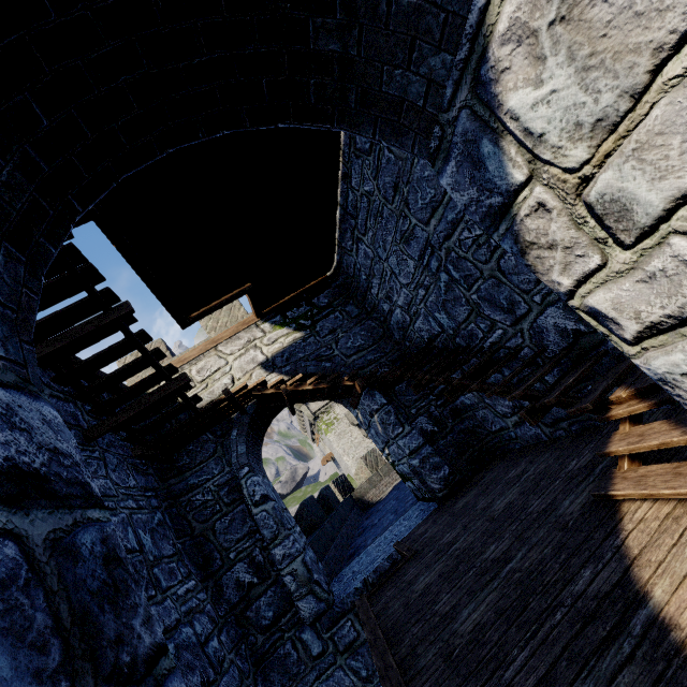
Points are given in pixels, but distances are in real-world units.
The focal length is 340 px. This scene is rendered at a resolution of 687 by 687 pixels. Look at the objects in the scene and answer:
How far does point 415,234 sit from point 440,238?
552mm

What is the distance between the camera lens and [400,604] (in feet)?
13.9

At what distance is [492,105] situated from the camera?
6.42 ft

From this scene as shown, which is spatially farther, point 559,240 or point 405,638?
point 405,638

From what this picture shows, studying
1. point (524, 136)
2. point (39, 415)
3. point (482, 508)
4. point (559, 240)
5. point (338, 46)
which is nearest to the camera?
point (39, 415)

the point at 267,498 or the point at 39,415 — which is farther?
the point at 267,498

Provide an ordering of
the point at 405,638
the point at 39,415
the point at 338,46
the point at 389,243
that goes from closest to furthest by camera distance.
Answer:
the point at 39,415 < the point at 338,46 < the point at 405,638 < the point at 389,243

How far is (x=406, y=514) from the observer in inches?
339

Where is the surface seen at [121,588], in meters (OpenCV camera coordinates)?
(-0.88, 0.97, 1.36)

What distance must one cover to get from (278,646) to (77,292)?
21.7 feet

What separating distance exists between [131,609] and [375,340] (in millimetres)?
7468

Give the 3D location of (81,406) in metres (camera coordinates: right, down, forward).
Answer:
(-4.49, 1.07, 5.87)

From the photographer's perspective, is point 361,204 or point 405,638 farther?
point 361,204

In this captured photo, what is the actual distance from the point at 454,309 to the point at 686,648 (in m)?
4.80

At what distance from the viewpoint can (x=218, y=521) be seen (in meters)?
6.74

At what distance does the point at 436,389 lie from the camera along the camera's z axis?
7.96m

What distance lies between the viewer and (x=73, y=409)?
18.3 ft

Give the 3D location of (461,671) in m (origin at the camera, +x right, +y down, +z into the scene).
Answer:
(0.86, 2.39, 2.50)

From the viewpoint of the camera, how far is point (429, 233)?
17.7 feet

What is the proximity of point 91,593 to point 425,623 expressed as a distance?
341 centimetres

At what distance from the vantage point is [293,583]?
6172mm

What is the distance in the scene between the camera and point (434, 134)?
2383mm

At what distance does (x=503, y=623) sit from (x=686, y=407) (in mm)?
2027
